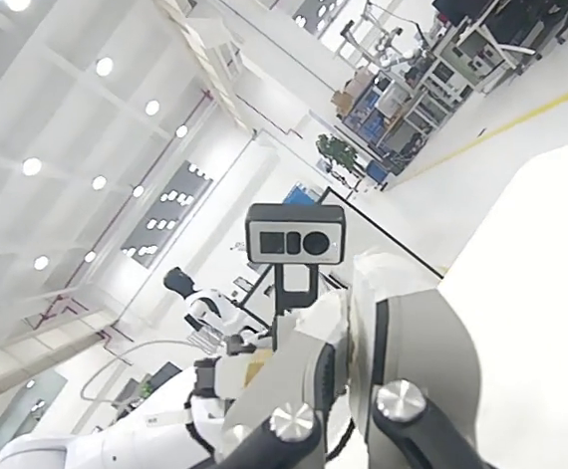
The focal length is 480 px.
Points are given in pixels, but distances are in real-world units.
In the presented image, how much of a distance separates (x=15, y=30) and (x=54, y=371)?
4.080m

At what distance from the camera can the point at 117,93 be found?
5.301 m

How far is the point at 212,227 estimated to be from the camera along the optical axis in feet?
21.519

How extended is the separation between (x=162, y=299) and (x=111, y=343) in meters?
0.878

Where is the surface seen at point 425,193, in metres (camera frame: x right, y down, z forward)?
(1.566, -0.438, 5.127)

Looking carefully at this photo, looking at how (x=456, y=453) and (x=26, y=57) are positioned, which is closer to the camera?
(x=456, y=453)

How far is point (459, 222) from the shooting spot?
3548mm

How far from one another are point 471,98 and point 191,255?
429.5cm

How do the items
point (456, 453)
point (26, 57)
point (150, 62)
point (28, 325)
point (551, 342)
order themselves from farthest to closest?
point (28, 325) > point (150, 62) > point (26, 57) > point (551, 342) > point (456, 453)

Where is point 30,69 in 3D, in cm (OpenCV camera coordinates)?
(-204.1, -134.0, 412.2)

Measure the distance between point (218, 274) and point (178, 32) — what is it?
291.1 cm

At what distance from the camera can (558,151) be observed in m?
0.590

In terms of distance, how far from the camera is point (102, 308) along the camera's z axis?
21.025 ft

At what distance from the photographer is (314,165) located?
6635mm

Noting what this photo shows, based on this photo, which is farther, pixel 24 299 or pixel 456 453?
pixel 24 299

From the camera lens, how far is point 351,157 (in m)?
6.601

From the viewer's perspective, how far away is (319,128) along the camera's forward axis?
662.4 centimetres
